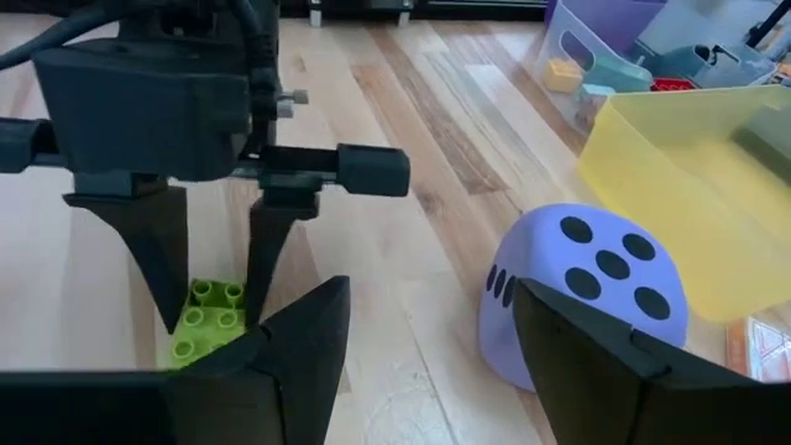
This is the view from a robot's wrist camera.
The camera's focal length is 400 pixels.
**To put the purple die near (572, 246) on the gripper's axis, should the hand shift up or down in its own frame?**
down

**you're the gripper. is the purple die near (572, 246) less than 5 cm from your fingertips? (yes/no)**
no

